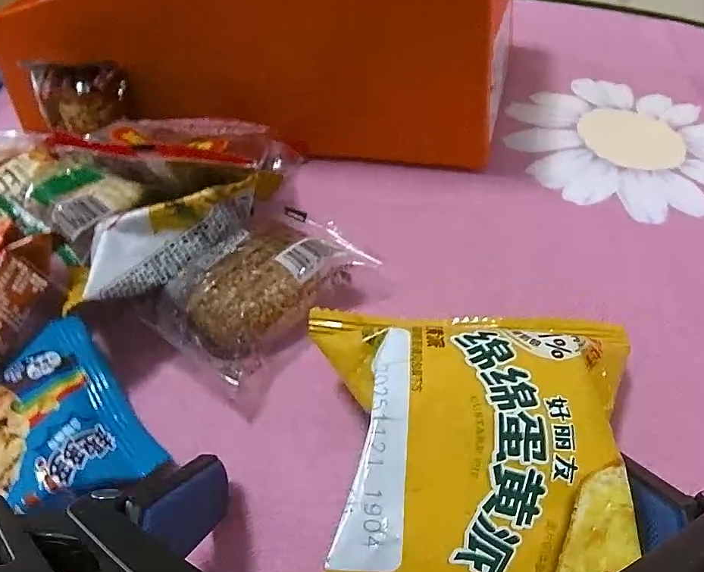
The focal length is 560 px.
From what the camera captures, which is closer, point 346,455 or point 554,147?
point 346,455

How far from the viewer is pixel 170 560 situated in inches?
2.76

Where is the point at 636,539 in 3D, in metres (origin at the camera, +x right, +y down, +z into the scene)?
(0.055, 0.049, 0.092)

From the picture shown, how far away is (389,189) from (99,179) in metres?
0.128

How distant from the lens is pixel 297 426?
0.170 m

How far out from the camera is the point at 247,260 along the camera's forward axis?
0.189 m

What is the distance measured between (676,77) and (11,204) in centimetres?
40.1

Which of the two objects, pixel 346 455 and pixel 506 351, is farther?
pixel 346 455

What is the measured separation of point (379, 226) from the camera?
0.764 ft

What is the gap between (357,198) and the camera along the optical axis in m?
0.248

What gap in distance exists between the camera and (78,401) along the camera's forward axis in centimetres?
16.6

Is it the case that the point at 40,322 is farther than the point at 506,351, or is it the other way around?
the point at 40,322

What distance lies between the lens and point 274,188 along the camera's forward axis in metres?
0.202

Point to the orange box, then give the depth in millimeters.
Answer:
[267, 51], 232 millimeters

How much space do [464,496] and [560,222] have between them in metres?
0.154

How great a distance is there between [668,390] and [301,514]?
122 mm

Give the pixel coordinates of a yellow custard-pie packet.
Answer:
(480,453)

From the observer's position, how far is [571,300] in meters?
0.194

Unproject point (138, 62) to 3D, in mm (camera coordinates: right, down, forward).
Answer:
(-108, -111, 252)
